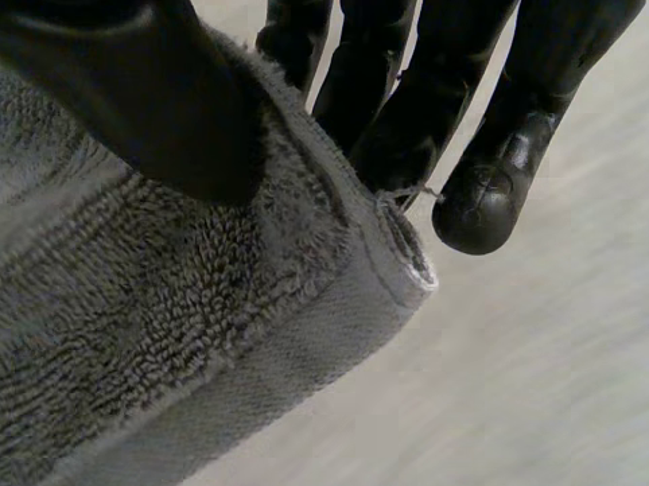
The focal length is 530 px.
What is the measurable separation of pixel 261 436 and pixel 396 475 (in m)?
0.140

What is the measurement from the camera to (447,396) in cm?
52.3

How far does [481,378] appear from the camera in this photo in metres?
0.521

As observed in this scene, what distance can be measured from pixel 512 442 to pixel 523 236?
7.93 inches

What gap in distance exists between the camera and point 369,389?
53.1 cm

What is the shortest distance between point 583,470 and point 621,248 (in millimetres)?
216

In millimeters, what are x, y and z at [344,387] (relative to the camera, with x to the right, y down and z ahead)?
(20, 146, 534)

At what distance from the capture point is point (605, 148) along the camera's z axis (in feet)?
1.752

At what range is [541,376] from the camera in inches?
20.31

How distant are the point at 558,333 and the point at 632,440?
0.391ft

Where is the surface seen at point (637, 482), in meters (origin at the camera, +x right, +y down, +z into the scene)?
(0.294, 0.225, 0.496)

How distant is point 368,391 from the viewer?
0.531m

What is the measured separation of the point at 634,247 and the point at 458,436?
0.252 meters

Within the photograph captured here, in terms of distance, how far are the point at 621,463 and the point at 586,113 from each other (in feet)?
1.117

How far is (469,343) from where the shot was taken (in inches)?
20.73

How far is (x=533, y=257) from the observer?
0.530 meters

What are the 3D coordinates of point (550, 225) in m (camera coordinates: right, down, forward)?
(0.223, -0.017, 0.532)

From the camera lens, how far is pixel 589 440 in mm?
504
